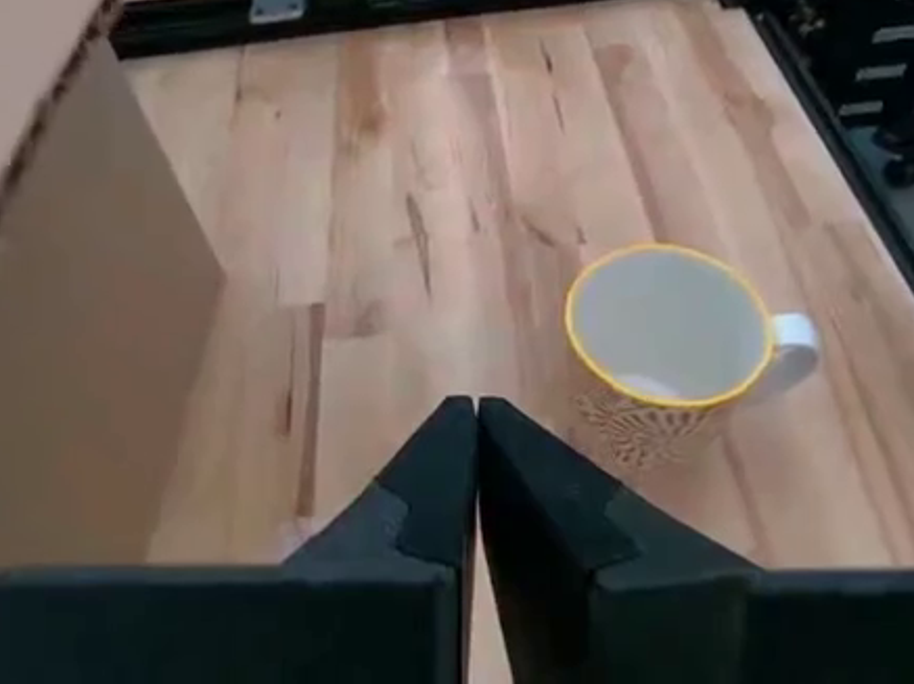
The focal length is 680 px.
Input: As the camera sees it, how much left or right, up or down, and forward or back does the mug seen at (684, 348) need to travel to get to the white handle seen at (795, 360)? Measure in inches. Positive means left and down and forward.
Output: [-2.1, +0.2, +0.3]
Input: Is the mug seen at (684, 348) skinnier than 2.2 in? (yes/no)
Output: no
